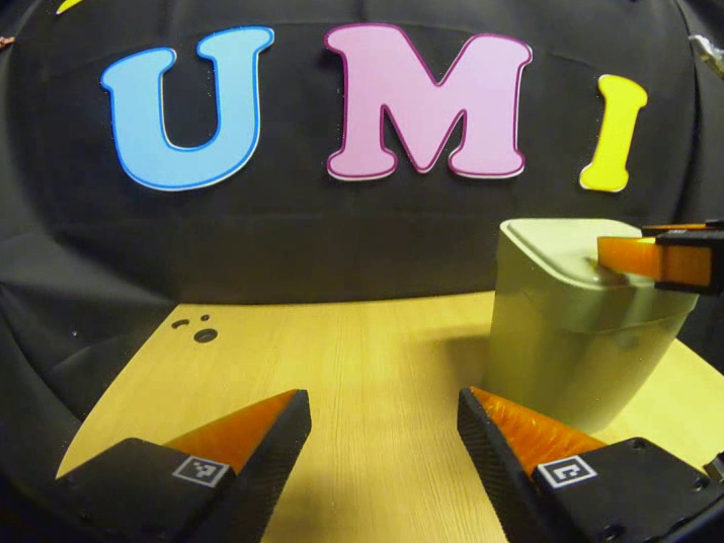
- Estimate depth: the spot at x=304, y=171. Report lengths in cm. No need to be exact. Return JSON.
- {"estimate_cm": 52}
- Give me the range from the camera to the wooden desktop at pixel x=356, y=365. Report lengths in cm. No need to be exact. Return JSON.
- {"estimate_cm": 54}
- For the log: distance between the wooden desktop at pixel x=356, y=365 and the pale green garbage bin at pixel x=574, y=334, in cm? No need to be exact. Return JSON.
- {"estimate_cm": 39}
